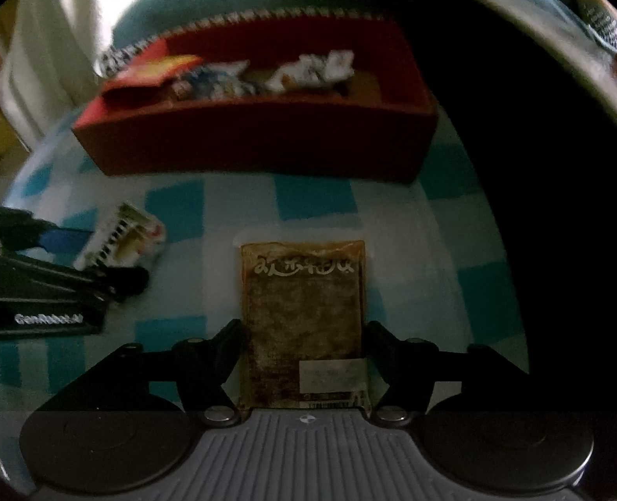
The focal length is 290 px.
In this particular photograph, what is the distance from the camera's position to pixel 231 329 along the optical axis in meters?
0.126

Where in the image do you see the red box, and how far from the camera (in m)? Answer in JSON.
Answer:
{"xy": [260, 136], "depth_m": 0.188}

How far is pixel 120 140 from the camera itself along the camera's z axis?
194 millimetres

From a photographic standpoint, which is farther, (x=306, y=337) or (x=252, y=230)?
(x=252, y=230)

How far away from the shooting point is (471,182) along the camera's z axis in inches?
8.60

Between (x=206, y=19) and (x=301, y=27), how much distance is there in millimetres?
116

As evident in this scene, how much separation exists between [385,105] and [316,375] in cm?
15.6

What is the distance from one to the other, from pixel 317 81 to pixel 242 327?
0.625 ft

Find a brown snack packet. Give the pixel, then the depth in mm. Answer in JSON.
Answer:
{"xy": [303, 324], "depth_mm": 143}

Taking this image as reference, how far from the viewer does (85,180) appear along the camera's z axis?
0.244 metres

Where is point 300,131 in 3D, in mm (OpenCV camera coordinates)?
(-5, -78, 180)

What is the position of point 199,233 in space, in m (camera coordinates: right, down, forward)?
(-0.082, -0.013, 0.209)

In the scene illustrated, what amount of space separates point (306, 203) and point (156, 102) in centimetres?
17.1

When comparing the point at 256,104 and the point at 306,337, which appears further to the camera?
the point at 256,104

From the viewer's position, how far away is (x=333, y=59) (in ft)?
0.698

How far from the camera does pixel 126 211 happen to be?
7.36 inches

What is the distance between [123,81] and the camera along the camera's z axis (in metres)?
0.196

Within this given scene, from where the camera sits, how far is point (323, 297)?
14.7 centimetres

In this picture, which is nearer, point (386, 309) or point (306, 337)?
point (306, 337)
